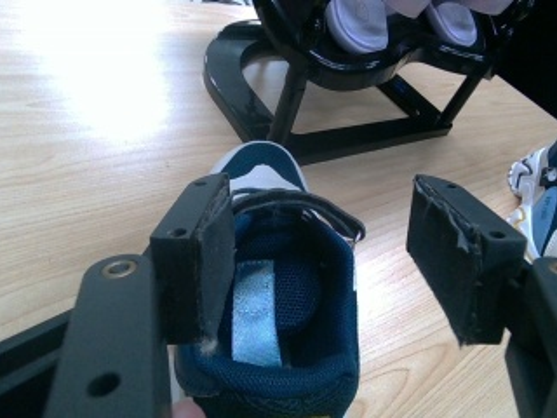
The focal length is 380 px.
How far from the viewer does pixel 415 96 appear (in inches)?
18.49

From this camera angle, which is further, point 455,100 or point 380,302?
point 455,100

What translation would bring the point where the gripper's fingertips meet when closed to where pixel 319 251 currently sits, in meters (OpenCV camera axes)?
(0.004, 0.018, 0.068)

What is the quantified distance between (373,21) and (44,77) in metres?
0.272

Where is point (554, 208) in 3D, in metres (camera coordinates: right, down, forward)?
(0.247, -0.001, 0.324)

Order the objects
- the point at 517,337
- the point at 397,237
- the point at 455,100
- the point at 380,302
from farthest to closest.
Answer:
the point at 455,100, the point at 397,237, the point at 380,302, the point at 517,337

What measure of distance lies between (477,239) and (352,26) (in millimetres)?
234

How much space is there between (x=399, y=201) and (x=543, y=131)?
369mm

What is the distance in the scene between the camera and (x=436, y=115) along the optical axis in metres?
0.446

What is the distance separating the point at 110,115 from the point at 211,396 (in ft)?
0.898

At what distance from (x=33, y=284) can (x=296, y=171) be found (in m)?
0.167

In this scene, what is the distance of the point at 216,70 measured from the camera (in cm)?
38.0

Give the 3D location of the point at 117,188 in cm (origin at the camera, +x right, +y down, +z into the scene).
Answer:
(-11.1, -1.4, 26.8)

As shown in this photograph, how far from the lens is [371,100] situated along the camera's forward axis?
1.493ft

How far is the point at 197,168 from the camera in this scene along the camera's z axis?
0.301 m

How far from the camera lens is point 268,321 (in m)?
0.169

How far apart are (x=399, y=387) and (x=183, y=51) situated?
0.377 m

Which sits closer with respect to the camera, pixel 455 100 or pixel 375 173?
pixel 375 173

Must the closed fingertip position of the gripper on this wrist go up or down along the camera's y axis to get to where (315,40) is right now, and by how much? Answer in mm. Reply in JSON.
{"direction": "up", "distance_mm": 114}

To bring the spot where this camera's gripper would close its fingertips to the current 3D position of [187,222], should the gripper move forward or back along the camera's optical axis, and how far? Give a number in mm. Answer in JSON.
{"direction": "back", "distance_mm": 29}

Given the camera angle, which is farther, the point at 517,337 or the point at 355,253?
the point at 355,253

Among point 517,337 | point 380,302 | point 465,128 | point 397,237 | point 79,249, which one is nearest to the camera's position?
point 517,337

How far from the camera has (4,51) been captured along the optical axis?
332mm

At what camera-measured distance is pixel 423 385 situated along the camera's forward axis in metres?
0.229

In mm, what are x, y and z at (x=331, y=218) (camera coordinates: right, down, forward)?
(25, 4, 175)

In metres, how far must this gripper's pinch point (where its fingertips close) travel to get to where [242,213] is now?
0.062

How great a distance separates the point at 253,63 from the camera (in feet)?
1.416
